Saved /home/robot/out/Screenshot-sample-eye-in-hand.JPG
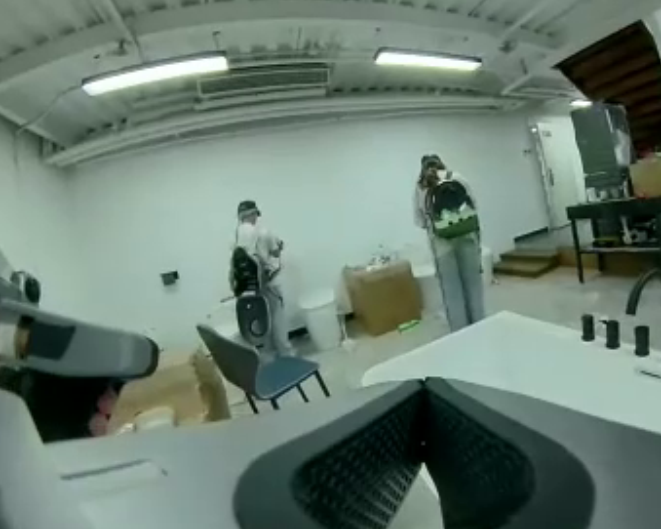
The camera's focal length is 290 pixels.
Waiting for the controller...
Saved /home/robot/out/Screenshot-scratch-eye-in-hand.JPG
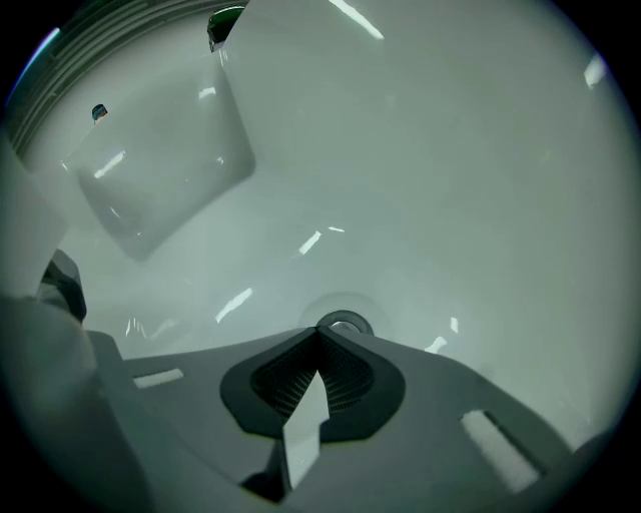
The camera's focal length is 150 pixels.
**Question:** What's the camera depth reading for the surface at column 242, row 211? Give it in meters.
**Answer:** 0.38 m.

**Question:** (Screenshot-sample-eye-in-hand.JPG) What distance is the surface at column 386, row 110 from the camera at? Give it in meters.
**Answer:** 3.44 m.

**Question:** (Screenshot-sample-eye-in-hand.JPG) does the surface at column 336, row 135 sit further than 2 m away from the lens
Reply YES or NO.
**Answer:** YES.

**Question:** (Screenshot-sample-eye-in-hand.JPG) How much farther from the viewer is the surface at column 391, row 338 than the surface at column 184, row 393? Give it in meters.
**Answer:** 1.37 m.

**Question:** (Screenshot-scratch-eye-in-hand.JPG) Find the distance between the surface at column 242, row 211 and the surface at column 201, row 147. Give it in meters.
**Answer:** 0.25 m.

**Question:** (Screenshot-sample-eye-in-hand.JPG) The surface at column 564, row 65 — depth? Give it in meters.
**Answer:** 2.45 m.

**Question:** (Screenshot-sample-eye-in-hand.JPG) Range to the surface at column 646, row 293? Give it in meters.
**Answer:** 1.58 m.

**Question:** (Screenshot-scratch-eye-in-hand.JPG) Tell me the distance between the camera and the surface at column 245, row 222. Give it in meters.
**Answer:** 0.38 m.

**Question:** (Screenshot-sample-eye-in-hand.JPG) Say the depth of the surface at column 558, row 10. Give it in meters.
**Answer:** 1.66 m.

